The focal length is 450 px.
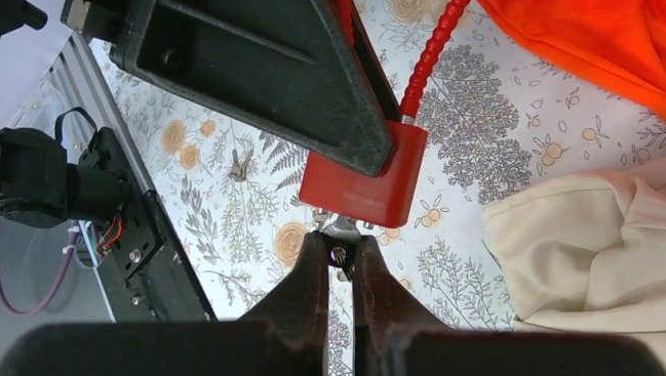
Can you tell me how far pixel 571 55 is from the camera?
0.920 feet

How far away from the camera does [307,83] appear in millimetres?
128

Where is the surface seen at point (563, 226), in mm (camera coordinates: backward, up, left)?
(-234, -21, -125)

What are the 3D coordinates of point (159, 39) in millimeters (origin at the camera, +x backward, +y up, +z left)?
(-133, 44, 51)

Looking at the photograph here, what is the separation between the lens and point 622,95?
26.6cm

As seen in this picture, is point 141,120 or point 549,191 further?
point 141,120

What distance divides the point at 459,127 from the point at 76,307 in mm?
510

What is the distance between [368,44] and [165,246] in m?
0.41

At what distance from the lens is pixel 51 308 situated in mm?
587

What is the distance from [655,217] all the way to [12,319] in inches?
29.94

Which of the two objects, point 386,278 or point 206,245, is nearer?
point 386,278

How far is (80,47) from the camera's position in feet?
2.16

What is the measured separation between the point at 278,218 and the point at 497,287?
0.20 m

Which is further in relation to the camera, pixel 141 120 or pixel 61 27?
pixel 61 27

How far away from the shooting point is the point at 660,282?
0.20 meters

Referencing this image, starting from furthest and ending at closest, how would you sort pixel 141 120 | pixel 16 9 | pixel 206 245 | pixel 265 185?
1. pixel 141 120
2. pixel 206 245
3. pixel 265 185
4. pixel 16 9

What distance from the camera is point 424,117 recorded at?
14.04 inches

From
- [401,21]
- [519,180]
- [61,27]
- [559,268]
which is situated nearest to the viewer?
[559,268]

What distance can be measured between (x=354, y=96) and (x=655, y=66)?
0.24 meters

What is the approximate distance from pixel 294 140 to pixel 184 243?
38.5 centimetres

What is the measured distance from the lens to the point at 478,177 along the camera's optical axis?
1.068ft

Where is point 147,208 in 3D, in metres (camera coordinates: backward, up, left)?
(-0.511, -0.023, 0.211)

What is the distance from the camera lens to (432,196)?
0.34 metres
